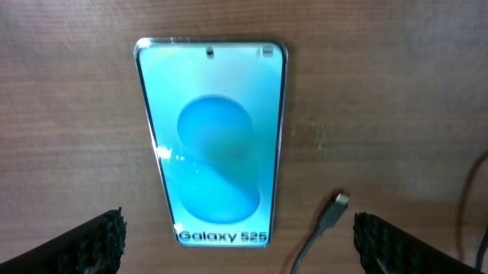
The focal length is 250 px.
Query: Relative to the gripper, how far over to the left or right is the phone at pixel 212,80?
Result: 1.5 cm to the left.
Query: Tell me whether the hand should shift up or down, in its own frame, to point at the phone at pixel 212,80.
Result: Up.
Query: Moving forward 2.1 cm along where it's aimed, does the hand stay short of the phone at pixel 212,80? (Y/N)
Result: Y.
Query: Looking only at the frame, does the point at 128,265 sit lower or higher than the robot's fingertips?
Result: Lower.
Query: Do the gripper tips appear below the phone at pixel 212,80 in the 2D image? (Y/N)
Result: Y.
